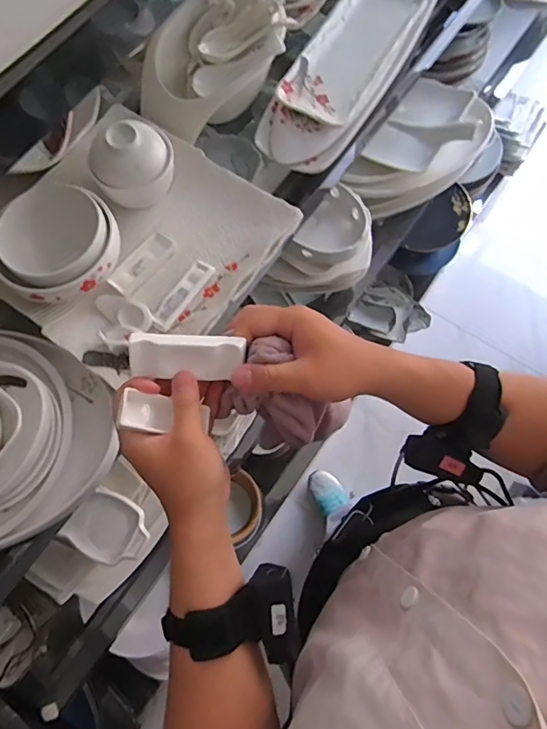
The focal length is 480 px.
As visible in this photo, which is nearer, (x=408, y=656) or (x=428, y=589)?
(x=408, y=656)

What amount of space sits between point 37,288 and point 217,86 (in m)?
0.387

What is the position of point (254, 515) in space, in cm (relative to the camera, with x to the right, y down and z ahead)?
(-5.2, 41.8, 133.2)

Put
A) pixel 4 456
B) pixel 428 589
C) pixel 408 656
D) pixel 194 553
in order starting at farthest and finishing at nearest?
1. pixel 4 456
2. pixel 194 553
3. pixel 428 589
4. pixel 408 656

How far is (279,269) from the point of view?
0.906 m

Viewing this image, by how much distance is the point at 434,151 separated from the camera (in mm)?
1022

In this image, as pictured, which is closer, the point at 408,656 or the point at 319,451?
the point at 408,656

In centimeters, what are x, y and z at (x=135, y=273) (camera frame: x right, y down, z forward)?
(-18.2, -12.0, 63.5)

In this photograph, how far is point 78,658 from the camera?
3.627 ft

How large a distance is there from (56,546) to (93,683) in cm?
69.5

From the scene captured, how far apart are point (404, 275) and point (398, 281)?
2.8 centimetres

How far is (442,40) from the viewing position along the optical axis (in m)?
1.031

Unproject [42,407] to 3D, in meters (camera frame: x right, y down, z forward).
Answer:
(-0.277, 0.052, 0.581)

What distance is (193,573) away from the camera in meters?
0.376

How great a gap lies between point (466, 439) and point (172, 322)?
37.5 centimetres

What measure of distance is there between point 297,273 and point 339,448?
80.2cm

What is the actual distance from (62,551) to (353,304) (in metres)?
1.026

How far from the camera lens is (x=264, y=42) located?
2.226ft

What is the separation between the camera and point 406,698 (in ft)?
0.816

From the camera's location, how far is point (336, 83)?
0.723m

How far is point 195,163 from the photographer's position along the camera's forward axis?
0.679 m

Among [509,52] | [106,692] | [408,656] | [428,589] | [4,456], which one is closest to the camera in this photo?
[408,656]

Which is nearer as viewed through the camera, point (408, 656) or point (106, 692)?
point (408, 656)
